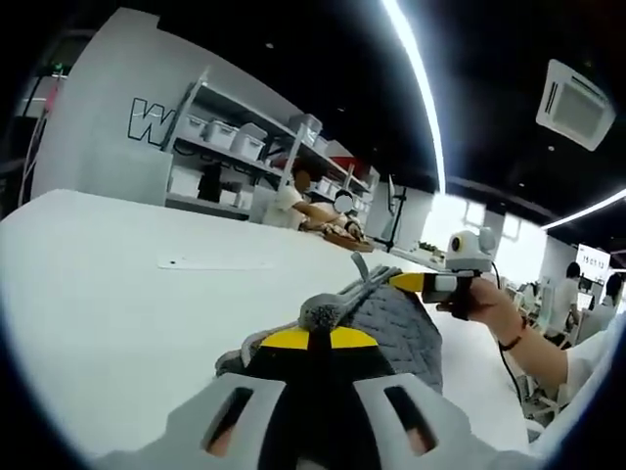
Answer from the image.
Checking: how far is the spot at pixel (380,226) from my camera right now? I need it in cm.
550.7 centimetres or so.
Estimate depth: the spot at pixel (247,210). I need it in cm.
Estimated at 239.4 centimetres.
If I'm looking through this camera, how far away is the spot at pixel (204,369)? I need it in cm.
Roughly 13.5 centimetres.
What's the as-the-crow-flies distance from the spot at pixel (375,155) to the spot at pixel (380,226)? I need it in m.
Somewhere around 1.975 metres.
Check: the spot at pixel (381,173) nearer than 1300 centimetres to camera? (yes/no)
Yes
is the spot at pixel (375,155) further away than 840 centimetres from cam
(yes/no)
No
